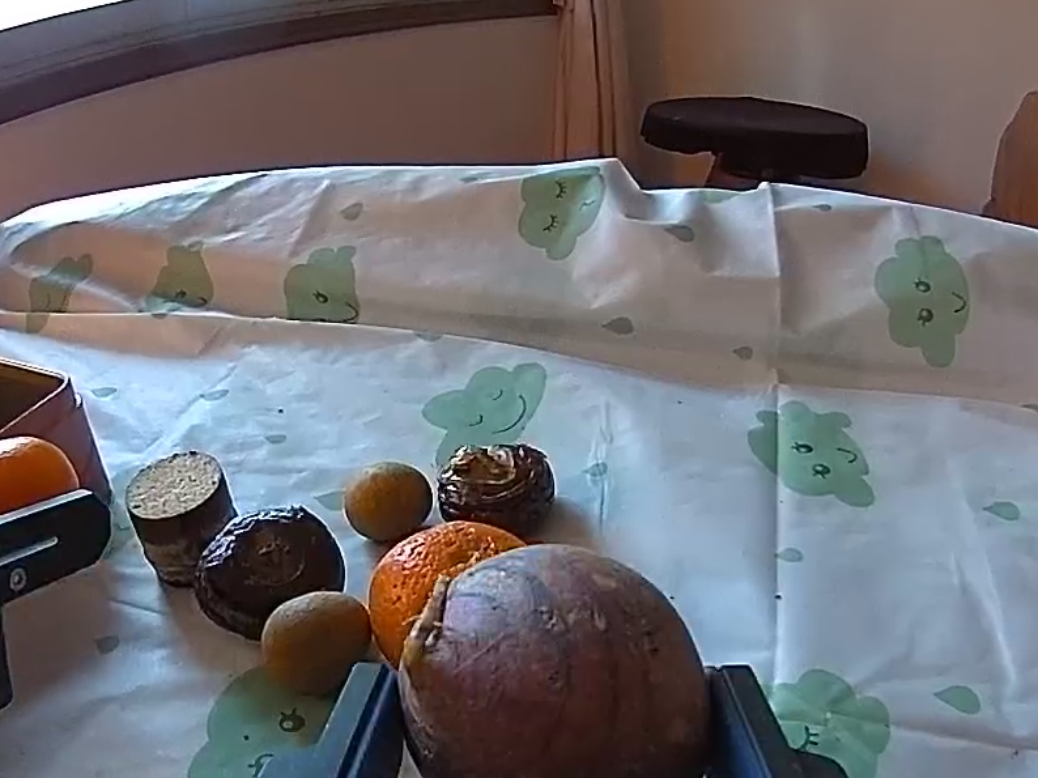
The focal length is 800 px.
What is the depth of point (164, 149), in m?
1.252
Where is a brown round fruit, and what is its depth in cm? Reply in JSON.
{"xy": [554, 704], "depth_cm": 9.7}
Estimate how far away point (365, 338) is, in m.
0.356
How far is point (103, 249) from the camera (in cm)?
41.6
